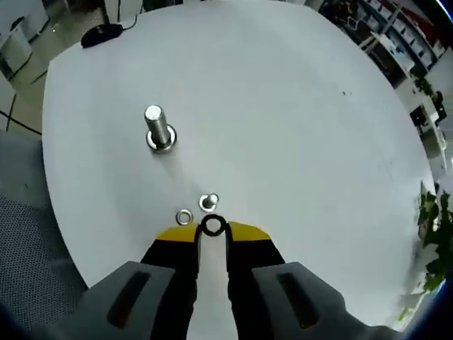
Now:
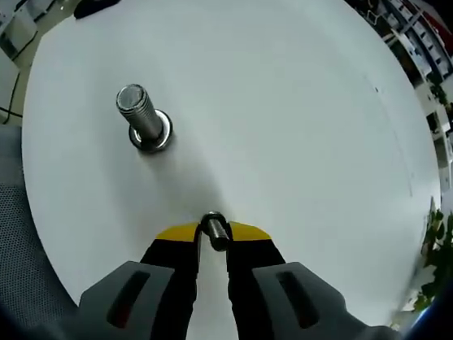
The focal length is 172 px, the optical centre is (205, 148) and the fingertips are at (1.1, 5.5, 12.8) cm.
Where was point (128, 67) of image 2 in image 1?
[138, 92]
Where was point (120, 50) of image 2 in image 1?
[129, 78]
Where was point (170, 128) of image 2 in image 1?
[175, 135]
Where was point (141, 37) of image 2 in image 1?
[144, 66]
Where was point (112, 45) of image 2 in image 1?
[121, 73]
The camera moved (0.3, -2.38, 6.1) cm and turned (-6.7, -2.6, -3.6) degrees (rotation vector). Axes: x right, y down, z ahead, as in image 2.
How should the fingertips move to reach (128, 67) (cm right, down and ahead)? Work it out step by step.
In image 1: (138, 92)
Lens distortion: too large to triangulate
Depth by eye ≈ 16.7 cm
Right of the camera ≈ -8.8 cm
Down from the camera ≈ -9.1 cm
From the fingertips = (right, down, depth) - fingertips = (-8.8, -9.1, 16.7) - (1.1, 5.5, 12.8) = (-9.9, -14.6, 3.9) cm
Is that point where the fingertips would close? no
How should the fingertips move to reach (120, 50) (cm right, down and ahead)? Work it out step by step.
In image 1: (129, 78)
Lens distortion: too large to triangulate
Depth by eye ≈ 17.5 cm
Right of the camera ≈ -10.9 cm
Down from the camera ≈ -12.5 cm
From the fingertips = (right, down, depth) - fingertips = (-10.9, -12.5, 17.5) - (1.1, 5.5, 12.8) = (-12.0, -18.0, 4.7) cm
Is that point where the fingertips would close? no
